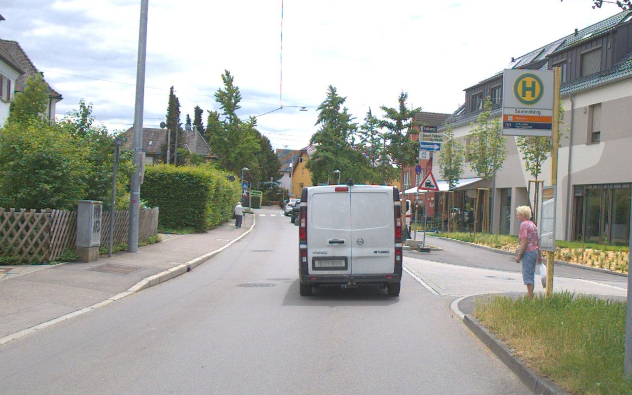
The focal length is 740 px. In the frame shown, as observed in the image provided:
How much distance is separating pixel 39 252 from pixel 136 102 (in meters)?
6.09

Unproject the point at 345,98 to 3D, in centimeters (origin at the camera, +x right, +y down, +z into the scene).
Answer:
(307, -975, 7681)

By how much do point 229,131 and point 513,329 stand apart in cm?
6902

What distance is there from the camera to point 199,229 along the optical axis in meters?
33.4

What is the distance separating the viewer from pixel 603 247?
2652 cm

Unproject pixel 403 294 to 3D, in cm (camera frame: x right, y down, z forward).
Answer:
(156, 166, 1306)

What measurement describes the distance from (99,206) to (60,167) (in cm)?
118

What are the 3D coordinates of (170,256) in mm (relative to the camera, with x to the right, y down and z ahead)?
(-4088, 1600, 21068)

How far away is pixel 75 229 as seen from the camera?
56.1 ft

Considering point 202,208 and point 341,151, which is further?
point 341,151

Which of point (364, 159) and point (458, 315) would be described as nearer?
point (458, 315)

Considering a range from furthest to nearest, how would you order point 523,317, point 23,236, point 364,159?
point 364,159, point 23,236, point 523,317

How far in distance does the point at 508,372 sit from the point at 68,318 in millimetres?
6396

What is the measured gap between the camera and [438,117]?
230ft

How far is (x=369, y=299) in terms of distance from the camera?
12873 mm

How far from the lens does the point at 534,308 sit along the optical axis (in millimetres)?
8717

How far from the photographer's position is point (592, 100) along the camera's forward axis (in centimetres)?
3355

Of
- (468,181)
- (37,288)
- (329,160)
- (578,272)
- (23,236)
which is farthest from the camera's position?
(329,160)

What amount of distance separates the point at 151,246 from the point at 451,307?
1436 cm

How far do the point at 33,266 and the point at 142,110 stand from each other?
6347 millimetres

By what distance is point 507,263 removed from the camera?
25030 mm

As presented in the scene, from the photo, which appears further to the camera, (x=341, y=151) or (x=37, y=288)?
(x=341, y=151)

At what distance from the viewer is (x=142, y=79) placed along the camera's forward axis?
2074 cm
